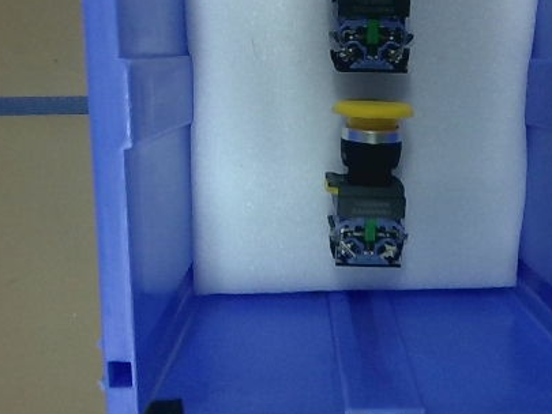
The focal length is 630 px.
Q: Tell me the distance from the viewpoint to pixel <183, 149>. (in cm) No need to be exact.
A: 30 centimetres.
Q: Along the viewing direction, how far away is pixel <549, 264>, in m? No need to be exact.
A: 0.29 metres.
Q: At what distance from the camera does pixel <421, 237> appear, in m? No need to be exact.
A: 0.33 metres.
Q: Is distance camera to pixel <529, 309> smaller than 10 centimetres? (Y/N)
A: N.
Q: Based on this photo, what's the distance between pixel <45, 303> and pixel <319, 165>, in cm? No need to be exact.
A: 18 centimetres.
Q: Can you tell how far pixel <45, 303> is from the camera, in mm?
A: 375 millimetres.
